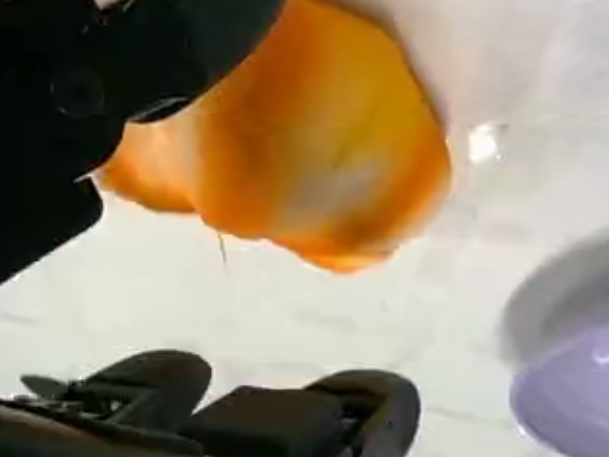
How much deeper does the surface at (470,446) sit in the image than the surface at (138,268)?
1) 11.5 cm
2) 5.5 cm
1
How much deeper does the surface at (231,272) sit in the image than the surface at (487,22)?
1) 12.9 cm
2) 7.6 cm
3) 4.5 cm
1
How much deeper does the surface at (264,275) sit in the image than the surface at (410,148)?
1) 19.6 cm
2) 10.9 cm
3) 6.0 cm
2
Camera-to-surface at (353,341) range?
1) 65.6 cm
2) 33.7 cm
2
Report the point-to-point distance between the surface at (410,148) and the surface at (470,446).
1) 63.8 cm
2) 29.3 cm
2
